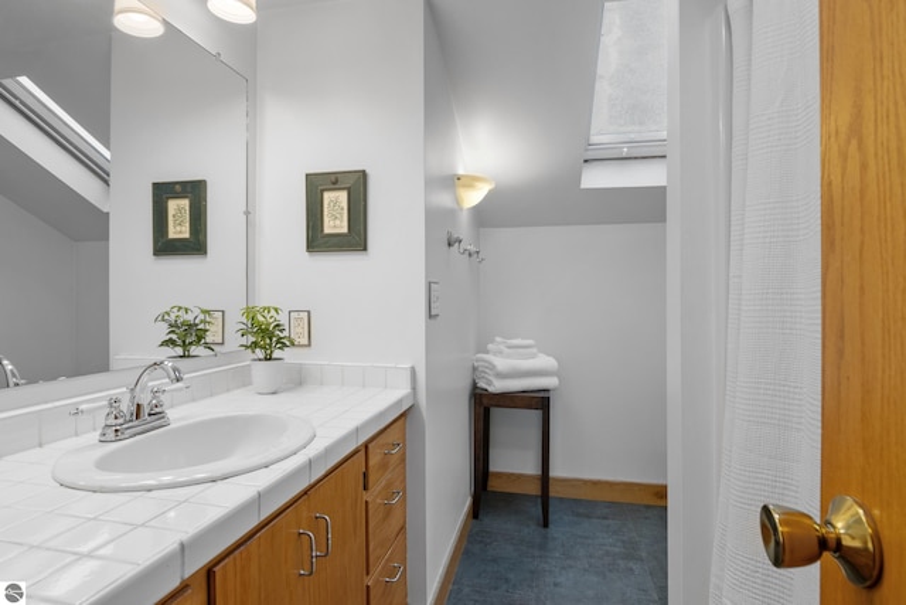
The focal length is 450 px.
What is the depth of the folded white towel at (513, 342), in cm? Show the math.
Endpoints: (491, 343), (536, 346)
Actual span ≈ 26.1 cm
Apparent span = √((536 - 491)² + (346 - 343)²) = 45 px
Depth = focal length · actual span / apparent span = 450 · 26.1 / 45 = 261.0 cm
